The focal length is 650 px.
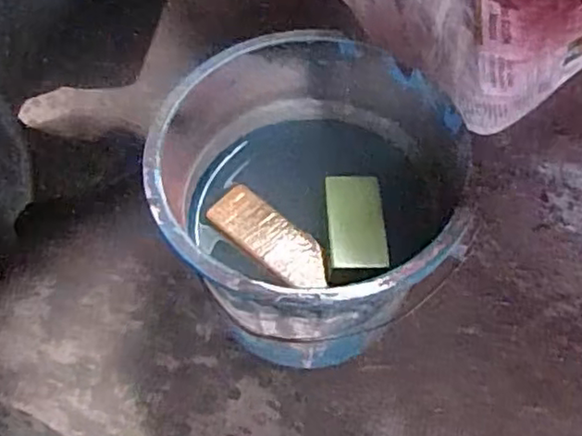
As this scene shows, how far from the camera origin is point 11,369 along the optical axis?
642mm

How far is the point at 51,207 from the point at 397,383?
41.3cm

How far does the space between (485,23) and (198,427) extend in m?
0.48

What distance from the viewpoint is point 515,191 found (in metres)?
0.78

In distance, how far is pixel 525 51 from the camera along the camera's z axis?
2.062ft

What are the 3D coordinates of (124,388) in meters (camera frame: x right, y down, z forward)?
(-0.161, 0.165, 0.639)

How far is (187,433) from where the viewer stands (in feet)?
2.02

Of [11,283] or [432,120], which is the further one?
[11,283]

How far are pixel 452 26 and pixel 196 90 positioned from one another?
308 millimetres

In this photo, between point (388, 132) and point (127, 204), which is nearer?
point (388, 132)

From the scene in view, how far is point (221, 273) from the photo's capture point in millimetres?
458

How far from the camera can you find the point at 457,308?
700mm

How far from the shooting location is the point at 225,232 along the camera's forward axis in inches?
23.32

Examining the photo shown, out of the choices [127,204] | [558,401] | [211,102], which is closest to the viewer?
[211,102]

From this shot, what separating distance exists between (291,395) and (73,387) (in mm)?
210

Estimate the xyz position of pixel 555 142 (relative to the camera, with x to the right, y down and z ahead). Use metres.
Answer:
(0.337, -0.096, 0.815)

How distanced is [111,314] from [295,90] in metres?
0.29

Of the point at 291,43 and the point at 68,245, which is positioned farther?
the point at 68,245

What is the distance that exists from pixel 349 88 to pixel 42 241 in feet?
1.19

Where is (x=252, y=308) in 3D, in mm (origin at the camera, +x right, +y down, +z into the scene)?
(-31, 72, 522)

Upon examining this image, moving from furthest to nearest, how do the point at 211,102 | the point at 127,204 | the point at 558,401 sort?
the point at 127,204, the point at 558,401, the point at 211,102

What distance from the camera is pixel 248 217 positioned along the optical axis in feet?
1.97

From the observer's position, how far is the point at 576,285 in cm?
71.6
